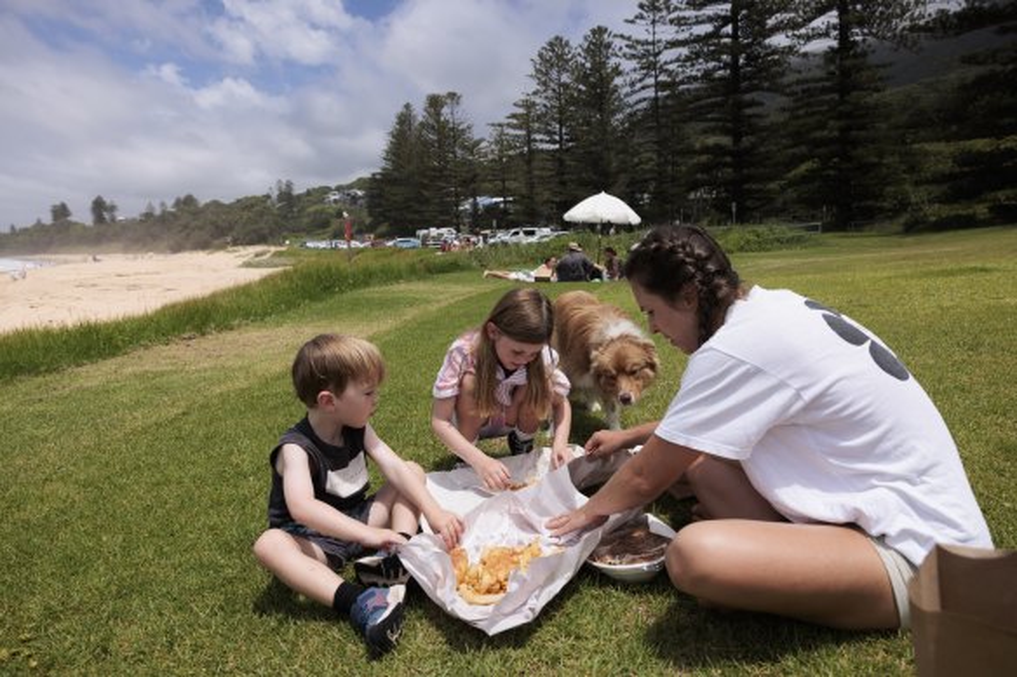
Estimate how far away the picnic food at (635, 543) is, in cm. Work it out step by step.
Edge pixels: (589, 557), (671, 540)
Physical size ≈ 35.7 cm
Apparent size = √((671 - 589)² + (557 - 540)²) = 84 px
Focal length ≈ 660 px
Depth = focal length × physical size / apparent size = 660 × 35.7 / 84 = 280.5 cm
